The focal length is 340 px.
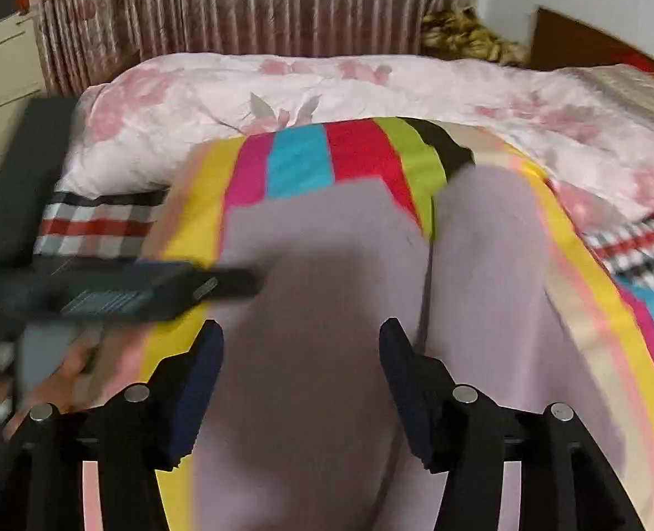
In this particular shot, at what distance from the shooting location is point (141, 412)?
6.2cm

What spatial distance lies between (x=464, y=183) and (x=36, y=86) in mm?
2015

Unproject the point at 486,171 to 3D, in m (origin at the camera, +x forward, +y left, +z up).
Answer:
(0.306, -0.161, 0.091)

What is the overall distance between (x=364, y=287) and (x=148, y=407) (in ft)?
0.63

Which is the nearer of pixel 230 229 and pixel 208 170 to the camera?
pixel 230 229

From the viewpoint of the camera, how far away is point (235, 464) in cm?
16.3

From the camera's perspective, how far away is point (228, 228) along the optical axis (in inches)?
11.34

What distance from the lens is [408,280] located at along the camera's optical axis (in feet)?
0.81

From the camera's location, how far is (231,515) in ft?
0.47

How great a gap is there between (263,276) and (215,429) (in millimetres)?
117

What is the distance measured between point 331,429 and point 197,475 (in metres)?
0.08

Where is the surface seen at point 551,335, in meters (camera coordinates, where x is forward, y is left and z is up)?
(0.228, -0.181, -0.059)

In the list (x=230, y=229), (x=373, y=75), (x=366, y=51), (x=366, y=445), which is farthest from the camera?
(x=366, y=51)

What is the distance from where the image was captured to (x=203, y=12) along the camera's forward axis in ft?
4.08

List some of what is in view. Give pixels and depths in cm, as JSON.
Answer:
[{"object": "lilac pants", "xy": [328, 320], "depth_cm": 22.7}]

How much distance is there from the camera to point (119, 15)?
1.09 metres

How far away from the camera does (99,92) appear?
2.031 feet

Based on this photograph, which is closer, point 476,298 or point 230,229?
point 476,298
